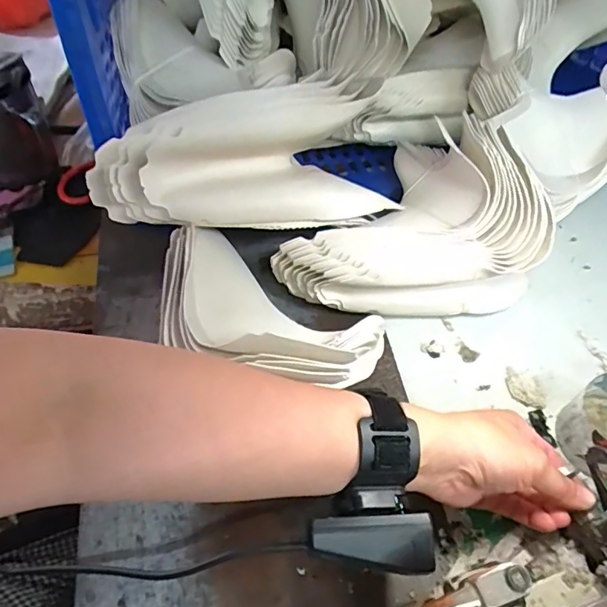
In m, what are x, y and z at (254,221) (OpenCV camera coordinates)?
(-0.041, -0.068, 0.409)

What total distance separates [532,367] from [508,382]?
32 mm

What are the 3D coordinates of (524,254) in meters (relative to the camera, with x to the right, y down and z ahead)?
(0.166, -0.037, 0.369)

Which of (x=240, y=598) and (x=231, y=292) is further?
(x=231, y=292)

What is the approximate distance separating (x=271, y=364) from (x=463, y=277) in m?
0.18

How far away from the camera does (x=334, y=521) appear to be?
10.82 inches

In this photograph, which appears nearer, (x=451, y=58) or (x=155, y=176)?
(x=155, y=176)

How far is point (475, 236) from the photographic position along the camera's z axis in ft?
1.21

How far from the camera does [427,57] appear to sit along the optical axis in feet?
1.88

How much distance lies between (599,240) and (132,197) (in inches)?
18.38

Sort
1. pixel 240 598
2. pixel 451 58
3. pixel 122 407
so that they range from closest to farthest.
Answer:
pixel 122 407
pixel 240 598
pixel 451 58

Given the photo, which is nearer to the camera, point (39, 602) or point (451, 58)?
point (39, 602)

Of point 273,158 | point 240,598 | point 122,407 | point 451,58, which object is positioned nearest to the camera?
point 122,407

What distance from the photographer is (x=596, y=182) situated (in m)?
0.46

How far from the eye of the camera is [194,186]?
0.40 meters

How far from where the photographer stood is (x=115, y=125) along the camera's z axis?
1.631ft

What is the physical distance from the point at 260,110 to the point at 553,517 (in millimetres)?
349

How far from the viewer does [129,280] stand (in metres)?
0.48

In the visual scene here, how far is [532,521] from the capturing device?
32.1cm

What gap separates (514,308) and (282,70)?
1.086ft

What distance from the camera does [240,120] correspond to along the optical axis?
37.8cm

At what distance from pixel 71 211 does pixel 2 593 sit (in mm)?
428

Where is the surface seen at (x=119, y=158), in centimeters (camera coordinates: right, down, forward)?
(-14.8, -11.6, 39.4)
